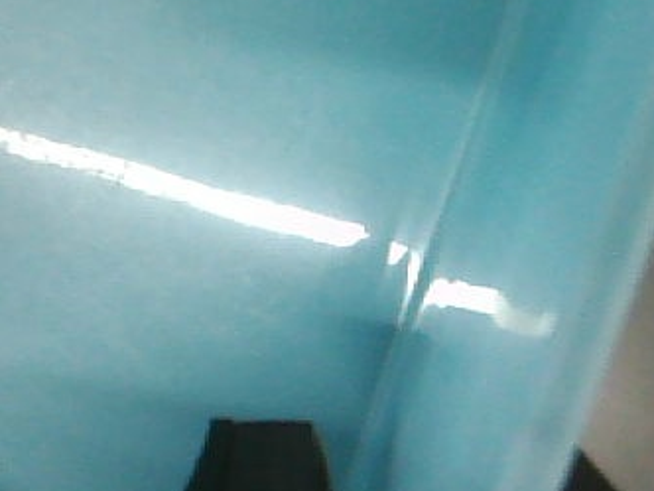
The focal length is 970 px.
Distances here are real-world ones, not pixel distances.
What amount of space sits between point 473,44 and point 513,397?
0.306ft

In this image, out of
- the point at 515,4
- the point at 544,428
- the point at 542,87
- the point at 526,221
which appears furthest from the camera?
the point at 515,4

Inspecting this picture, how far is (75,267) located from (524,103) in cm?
8.3

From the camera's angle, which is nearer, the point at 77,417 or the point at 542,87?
the point at 542,87

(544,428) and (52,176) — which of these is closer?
(544,428)

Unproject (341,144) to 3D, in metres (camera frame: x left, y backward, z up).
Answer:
(-0.003, -0.173, 0.018)

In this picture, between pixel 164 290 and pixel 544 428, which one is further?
pixel 164 290

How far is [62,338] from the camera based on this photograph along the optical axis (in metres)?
0.176

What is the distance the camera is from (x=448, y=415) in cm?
12.6

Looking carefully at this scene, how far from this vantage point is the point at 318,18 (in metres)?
0.173

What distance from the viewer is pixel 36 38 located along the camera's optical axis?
0.568 feet

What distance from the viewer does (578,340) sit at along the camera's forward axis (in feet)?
0.395

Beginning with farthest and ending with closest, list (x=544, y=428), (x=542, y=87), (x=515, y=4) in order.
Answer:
(x=515, y=4), (x=542, y=87), (x=544, y=428)

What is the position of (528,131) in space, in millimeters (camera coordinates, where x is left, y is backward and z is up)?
(-30, -144, 17)

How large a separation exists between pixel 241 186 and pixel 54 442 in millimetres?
57

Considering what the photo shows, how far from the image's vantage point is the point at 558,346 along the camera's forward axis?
0.108 meters

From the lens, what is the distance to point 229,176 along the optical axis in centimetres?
17.4

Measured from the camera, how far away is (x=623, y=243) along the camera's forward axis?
104 millimetres

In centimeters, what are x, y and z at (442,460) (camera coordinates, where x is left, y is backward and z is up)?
(-1.4, -12.0, -2.7)

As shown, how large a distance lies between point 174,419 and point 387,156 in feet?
0.199

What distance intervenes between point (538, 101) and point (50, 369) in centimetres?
9.7

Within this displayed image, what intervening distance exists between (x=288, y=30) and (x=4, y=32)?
0.049m

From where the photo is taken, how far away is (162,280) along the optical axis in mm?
175
